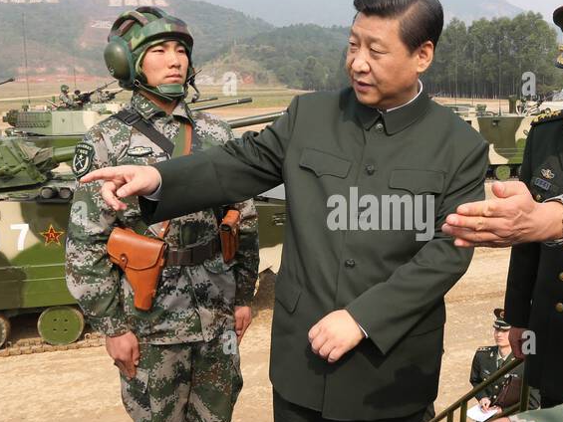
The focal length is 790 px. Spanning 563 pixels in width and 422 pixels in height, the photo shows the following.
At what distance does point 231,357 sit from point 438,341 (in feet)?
4.01

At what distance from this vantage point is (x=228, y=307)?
136 inches

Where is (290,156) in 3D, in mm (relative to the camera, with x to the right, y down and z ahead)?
(32, -167, 2486)

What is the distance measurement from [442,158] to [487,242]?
0.80 meters

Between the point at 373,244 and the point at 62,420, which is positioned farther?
the point at 62,420

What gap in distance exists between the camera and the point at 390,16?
2321mm

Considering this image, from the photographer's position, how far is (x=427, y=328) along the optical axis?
2.38 m

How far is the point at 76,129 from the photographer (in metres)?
16.4

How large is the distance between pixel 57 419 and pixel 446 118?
6525 millimetres

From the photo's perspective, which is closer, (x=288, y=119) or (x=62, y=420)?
(x=288, y=119)

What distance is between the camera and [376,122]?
2.47 m

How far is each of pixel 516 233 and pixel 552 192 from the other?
1419 mm

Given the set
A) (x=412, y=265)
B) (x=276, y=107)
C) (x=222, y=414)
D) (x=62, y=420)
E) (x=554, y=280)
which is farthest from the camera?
(x=276, y=107)

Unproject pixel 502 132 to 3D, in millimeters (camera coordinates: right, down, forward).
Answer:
(5288, -1878, 18512)

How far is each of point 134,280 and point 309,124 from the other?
1.01 metres

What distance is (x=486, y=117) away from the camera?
61.8ft

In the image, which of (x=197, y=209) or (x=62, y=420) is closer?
(x=197, y=209)

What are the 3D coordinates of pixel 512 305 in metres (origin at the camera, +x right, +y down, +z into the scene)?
(0.97, 0.40, 3.22)

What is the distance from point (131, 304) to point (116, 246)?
0.91 feet

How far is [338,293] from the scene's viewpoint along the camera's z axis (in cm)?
234

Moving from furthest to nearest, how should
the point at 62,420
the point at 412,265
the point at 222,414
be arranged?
1. the point at 62,420
2. the point at 222,414
3. the point at 412,265

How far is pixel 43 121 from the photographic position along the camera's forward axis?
18809 mm

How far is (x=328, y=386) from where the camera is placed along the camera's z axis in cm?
232
